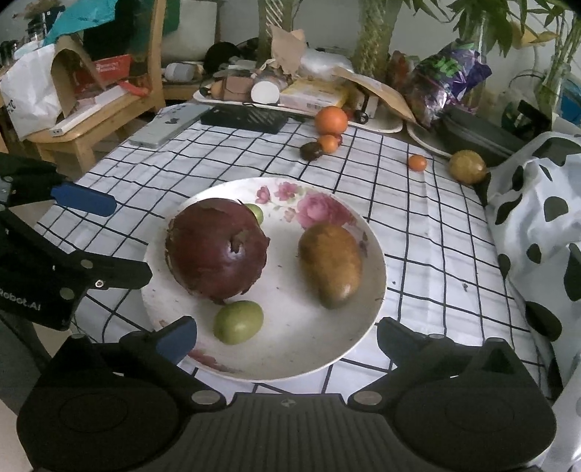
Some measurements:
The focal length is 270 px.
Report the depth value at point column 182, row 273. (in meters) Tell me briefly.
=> 0.174 meters.
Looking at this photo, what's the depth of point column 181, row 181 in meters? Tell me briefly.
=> About 0.328 meters from the camera.
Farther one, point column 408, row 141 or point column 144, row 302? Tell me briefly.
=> Probably point column 408, row 141.
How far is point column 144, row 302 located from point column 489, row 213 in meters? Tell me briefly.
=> Around 0.423 meters, point to point.
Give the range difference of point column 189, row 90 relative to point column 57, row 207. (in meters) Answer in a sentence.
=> The gap is 0.555 meters.
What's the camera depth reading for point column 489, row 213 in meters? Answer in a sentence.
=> I'd estimate 0.319 meters.
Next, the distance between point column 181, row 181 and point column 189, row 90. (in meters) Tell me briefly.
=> 0.721 meters
